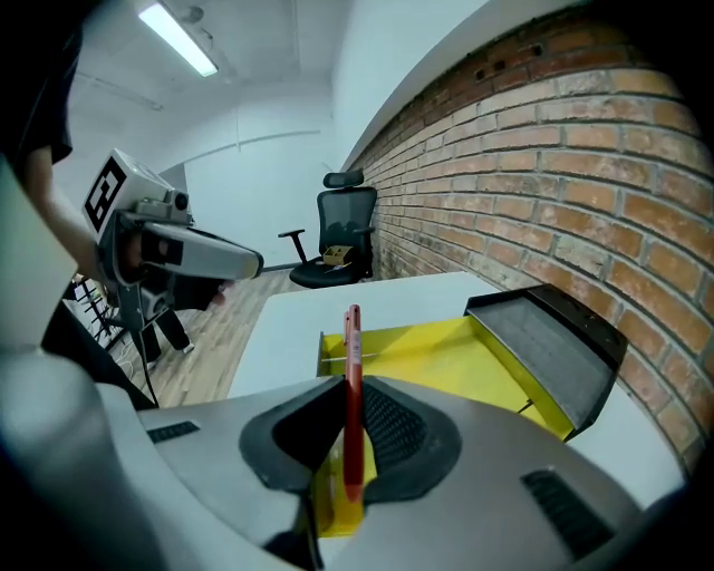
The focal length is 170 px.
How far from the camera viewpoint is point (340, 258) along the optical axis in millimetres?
1235

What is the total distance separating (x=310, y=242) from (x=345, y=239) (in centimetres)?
144.8

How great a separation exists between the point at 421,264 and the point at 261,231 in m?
2.493

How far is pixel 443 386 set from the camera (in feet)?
0.573

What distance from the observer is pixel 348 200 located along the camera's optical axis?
1259 mm

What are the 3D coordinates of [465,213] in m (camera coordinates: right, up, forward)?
(0.349, 0.249, 0.462)

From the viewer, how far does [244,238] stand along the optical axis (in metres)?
2.305

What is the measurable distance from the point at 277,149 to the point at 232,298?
2.142m

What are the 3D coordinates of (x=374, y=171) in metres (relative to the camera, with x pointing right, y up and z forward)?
(0.136, 0.960, 1.186)

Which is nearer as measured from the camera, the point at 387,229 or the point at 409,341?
the point at 409,341

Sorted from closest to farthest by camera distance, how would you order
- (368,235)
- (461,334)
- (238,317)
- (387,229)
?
(461,334) → (368,235) → (387,229) → (238,317)

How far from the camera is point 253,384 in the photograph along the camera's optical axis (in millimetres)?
192

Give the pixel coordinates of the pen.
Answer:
[354, 369]

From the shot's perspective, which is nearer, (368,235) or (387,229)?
(368,235)

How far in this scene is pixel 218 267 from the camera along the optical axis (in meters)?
0.110

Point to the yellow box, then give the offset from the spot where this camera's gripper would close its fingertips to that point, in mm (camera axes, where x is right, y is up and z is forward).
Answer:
[446, 351], offset (135, -35, 112)

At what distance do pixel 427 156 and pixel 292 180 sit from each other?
2221 mm

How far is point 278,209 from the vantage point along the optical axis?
2243 millimetres

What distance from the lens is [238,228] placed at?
2.207m
